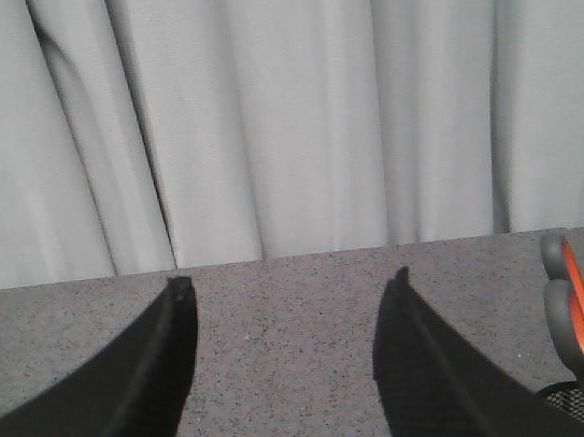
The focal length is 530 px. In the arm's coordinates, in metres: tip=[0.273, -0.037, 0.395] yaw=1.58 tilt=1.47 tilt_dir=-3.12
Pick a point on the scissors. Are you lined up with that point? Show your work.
Scissors: pixel (566, 301)
Spot straight below the gripper: below the picture
Gap right in the picture: about 0.136 m
Gap up in the picture: about 0.124 m
Picture right, in the arm's axes = (cos(yaw), sin(yaw)) = (cos(1.58), sin(1.58)) = (-0.009, 1.000)
Picture up, in the arm's axes = (-sin(yaw), cos(yaw)) = (-1.000, -0.009)
Move = gap right * picture right + gap up * picture up = 0.136 * (-0.009, 1.000) + 0.124 * (-1.000, -0.009) = (-0.125, 0.135) m
Target = tip + move = (0.273, -0.037) + (-0.125, 0.135) = (0.148, 0.098) m
Length of the move = sqrt((-0.125)^2 + 0.135^2) = 0.184 m
Lined up (within 0.02 m)? 0.184 >= 0.02, so no
